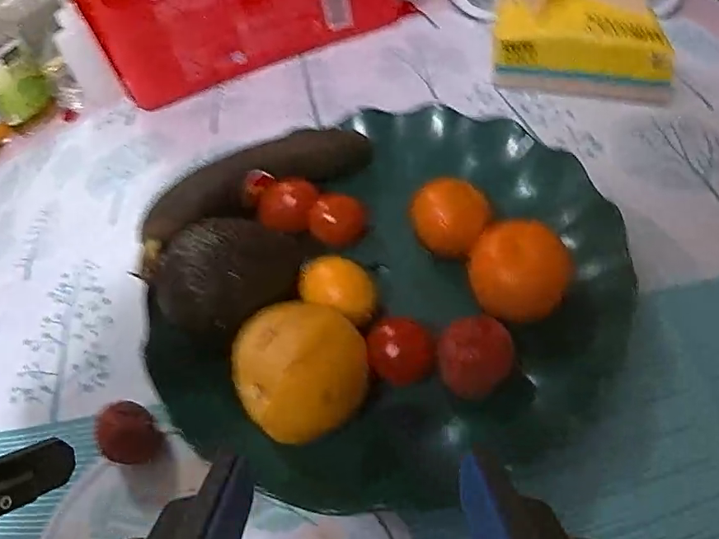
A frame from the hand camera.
Prompt: Pulling a blind down over this picture from the top, which disappears first: the yellow lemon or the dark avocado?
A) the yellow lemon
B) the dark avocado
Response: B

Prompt: To give the blackened banana more sideways clearance from the lychee, which way should the blackened banana be slid in the image, right or left?
A) left
B) right
Response: A

Prompt: Shove the blackened banana away from the lychee: does it go right or left in this picture?
A) right
B) left
Response: B

Prompt: For someone facing the lens head-on, which arm, left or right, would have to reach across their body to touch the dark green wavy plate at x=592, y=217?
A) left
B) right
Response: B

